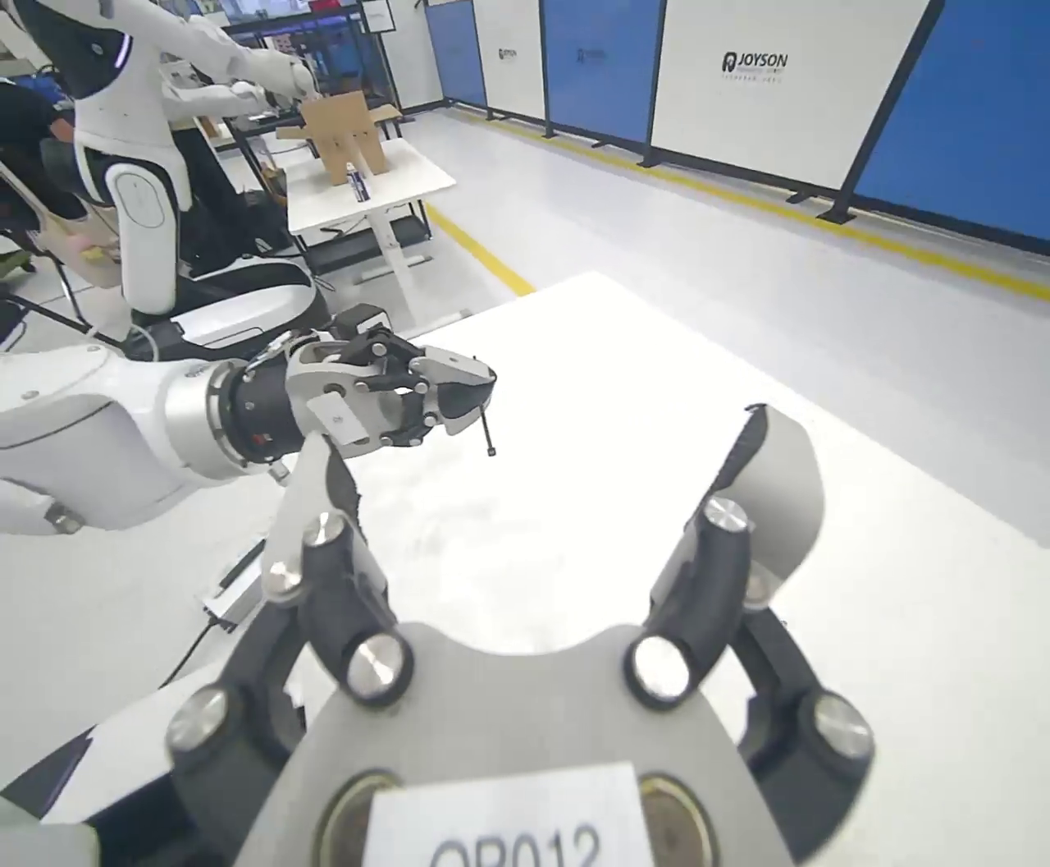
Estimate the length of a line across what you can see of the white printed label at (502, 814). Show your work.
Real span ≈ 3.2 cm
Edge pixels: (371, 814), (642, 814)
Span in the image = 642 - 371 = 271 px
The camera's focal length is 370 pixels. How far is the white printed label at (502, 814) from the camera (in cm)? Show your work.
Depth = focal length · real span / span in the image = 370 · 3.2 / 271 = 4.4 cm
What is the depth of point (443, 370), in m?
0.23
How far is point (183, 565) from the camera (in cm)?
92.6
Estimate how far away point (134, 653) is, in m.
0.81
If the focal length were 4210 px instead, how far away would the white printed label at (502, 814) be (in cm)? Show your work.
Depth = focal length · real span / span in the image = 4210 · 3.2 / 271 = 49.7 cm
